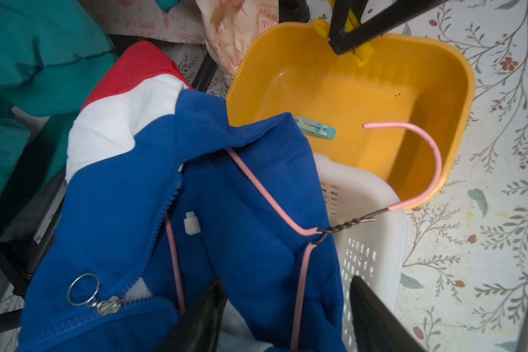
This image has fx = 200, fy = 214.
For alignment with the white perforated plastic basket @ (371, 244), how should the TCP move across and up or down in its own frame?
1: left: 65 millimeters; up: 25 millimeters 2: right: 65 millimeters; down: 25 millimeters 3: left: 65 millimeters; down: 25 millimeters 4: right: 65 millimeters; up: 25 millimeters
2
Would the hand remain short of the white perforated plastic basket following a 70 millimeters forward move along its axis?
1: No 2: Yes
1
